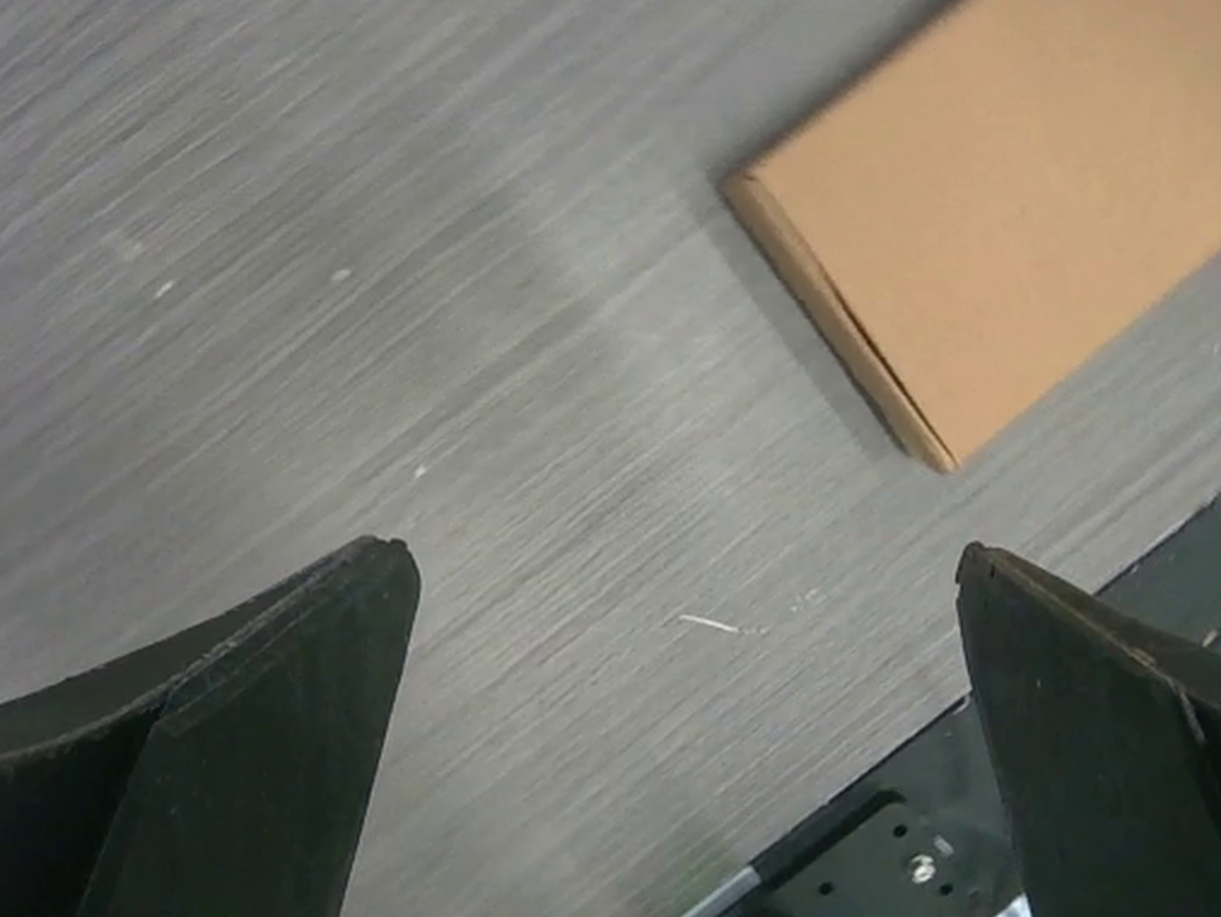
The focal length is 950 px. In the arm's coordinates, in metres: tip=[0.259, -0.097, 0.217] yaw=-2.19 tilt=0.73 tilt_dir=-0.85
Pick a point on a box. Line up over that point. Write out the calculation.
Box: pixel (983, 211)
Going straight down, the gripper lands at: (576, 395)
Error right in the image ≈ 0.139 m
Error up in the image ≈ 0.065 m
Image right, in the arm's axes = (cos(yaw), sin(yaw)) = (cos(-2.19), sin(-2.19)) = (-0.580, -0.814)
Image up, in the arm's axes = (-sin(yaw), cos(yaw)) = (0.814, -0.580)
Move = error right × image right + error up × image up = 0.139 × (-0.580, -0.814) + 0.065 × (0.814, -0.580) = (-0.028, -0.151) m
New position = tip + move = (0.259, -0.097) + (-0.028, -0.151) = (0.231, -0.248) m
Length of the move = √((-0.028)² + (-0.151)²) = 0.154 m
Already lined up (within 0.02 m)? 0.154 ≥ 0.02, so no
